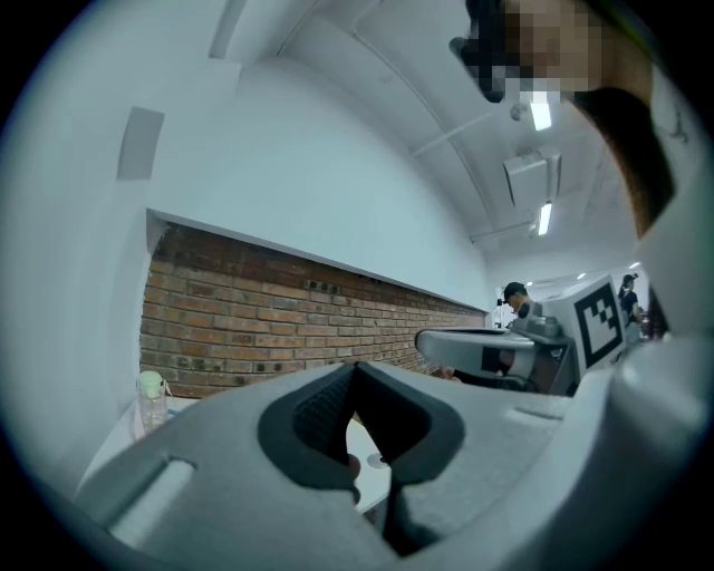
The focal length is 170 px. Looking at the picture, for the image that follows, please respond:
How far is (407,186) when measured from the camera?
1.449 metres

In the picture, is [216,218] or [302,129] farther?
[302,129]

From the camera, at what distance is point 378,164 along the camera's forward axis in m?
1.182

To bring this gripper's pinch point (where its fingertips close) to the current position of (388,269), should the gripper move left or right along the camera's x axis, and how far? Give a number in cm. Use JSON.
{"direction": "right", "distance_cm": 19.7}

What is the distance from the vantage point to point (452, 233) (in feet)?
7.181

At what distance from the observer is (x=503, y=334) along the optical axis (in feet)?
0.451

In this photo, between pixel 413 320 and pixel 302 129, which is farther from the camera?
pixel 413 320

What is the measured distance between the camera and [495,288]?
398.1 cm

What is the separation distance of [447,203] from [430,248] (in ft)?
4.678

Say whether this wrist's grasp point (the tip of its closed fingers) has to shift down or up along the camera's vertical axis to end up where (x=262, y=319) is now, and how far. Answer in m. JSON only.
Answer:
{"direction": "down", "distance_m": 0.110}

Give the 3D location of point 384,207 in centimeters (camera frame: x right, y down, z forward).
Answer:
(19.5, -53.3, 113.1)

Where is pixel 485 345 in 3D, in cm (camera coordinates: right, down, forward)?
(10.9, 5.3, 11.7)

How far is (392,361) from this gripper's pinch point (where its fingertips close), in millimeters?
1246

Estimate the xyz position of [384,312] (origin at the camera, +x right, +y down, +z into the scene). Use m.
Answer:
(0.199, 0.220, 1.201)

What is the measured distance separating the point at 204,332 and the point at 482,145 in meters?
3.233

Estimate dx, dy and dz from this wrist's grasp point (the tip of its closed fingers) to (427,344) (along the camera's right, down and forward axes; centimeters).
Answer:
(6.2, 0.7, 4.4)

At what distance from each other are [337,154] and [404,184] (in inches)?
30.39

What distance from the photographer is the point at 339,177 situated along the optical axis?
34.87 inches

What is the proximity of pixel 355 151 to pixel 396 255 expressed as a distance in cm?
81.4

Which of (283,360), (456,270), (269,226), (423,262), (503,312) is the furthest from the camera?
(503,312)

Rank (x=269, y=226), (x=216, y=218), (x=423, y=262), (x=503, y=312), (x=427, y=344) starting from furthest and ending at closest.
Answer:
(x=503, y=312)
(x=423, y=262)
(x=269, y=226)
(x=216, y=218)
(x=427, y=344)

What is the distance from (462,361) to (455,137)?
2.686 m

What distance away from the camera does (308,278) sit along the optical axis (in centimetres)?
85.4

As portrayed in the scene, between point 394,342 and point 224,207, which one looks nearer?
point 224,207

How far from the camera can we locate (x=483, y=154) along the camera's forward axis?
167.7 centimetres

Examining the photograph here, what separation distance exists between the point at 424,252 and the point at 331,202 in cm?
98.9

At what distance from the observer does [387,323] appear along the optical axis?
1215 mm
